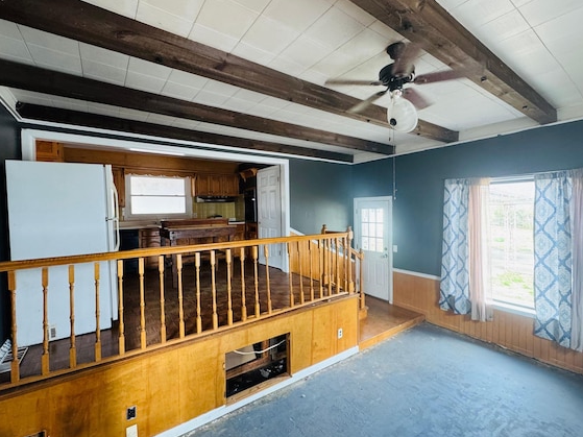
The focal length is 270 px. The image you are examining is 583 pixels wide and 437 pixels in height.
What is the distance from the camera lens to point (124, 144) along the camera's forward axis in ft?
11.3

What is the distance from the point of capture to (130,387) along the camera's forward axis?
208cm

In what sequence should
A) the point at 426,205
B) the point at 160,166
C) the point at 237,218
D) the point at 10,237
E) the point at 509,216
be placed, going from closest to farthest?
the point at 10,237 → the point at 509,216 → the point at 426,205 → the point at 160,166 → the point at 237,218

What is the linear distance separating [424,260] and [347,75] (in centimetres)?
339

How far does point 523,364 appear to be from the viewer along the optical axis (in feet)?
10.5

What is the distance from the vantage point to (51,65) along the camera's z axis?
209 centimetres

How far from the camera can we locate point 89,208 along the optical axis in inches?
96.9

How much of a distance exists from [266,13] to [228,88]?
3.45 feet

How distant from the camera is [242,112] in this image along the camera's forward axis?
3.14m

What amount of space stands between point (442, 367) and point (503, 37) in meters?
3.28

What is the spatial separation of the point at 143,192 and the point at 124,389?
4519mm

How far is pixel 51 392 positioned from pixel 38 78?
7.46 ft

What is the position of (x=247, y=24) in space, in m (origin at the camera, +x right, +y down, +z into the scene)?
(-0.26, -1.17, 1.62)

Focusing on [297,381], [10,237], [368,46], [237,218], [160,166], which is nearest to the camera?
[368,46]

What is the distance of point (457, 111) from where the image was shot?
3.09 meters

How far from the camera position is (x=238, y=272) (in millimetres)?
4754

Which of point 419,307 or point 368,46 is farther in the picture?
point 419,307

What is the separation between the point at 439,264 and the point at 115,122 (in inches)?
194

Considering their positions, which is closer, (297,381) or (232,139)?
(297,381)

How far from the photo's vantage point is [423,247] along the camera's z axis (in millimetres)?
4463

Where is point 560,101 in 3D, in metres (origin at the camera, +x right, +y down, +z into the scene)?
(2.87, -1.25, 2.81)

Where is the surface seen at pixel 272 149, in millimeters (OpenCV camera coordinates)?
(-312, -1168, 4582)
